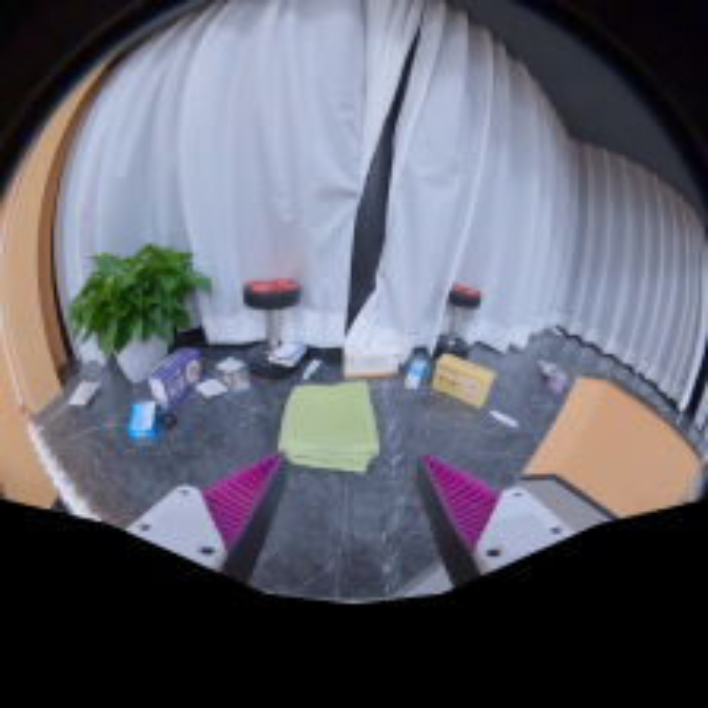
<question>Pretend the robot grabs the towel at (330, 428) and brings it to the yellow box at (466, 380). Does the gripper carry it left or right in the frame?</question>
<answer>right</answer>
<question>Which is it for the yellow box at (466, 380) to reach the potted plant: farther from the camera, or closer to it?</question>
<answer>closer</answer>
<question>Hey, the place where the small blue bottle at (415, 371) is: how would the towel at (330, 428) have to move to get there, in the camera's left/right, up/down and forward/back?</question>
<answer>right by 23.5 centimetres, up by 10.0 centimetres, forward by 26.7 centimetres</answer>
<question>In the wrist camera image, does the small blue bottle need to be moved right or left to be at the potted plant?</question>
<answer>left</answer>
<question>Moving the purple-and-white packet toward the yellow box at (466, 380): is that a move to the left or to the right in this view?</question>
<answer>right</answer>
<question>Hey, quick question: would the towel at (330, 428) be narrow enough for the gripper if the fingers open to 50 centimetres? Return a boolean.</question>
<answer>true</answer>
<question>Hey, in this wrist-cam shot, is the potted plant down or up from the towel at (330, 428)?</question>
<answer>up</answer>
